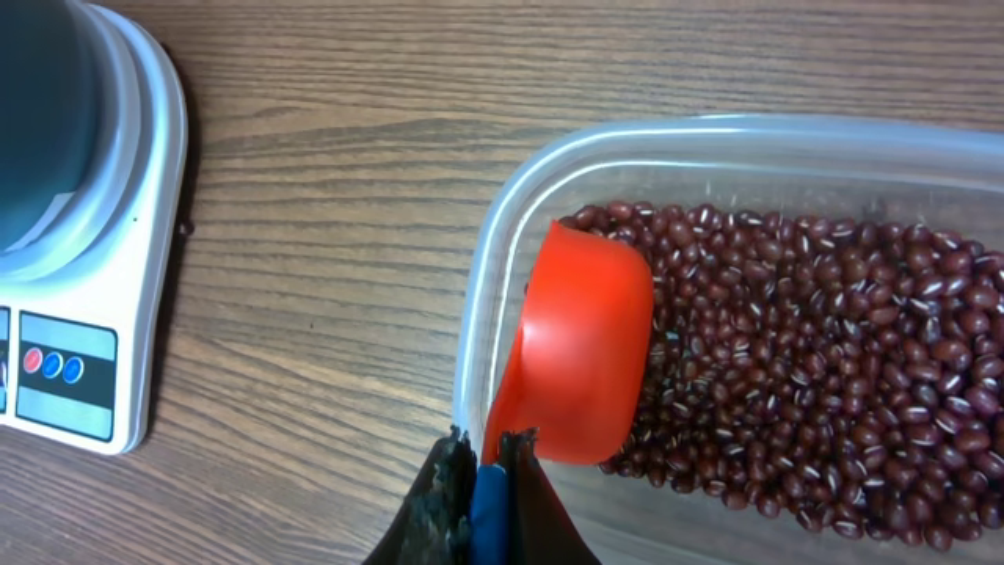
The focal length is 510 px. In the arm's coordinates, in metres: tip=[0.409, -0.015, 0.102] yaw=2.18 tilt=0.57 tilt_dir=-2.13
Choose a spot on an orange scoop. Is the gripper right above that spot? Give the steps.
Orange scoop: at (570, 386)
Where the gripper would land: (566, 393)
Offset right in the picture ≈ 0.011 m
Offset up in the picture ≈ 0.013 m
Picture right, in the arm's axes = (cos(yaw), sin(yaw)) = (cos(2.18), sin(2.18)) = (-0.572, 0.820)
Picture up, in the arm's axes = (-sin(yaw), cos(yaw)) = (-0.820, -0.572)
Move = offset right × picture right + offset up × picture up = 0.011 × (-0.572, 0.820) + 0.013 × (-0.820, -0.572) = (-0.017, 0.002) m
Goal = tip + move = (0.409, -0.015) + (-0.017, 0.002) = (0.392, -0.013) m
Distance to move = √((-0.017)² + 0.002²) = 0.017 m
Lined up (within 0.02 m)? 0.017 < 0.02, so yes
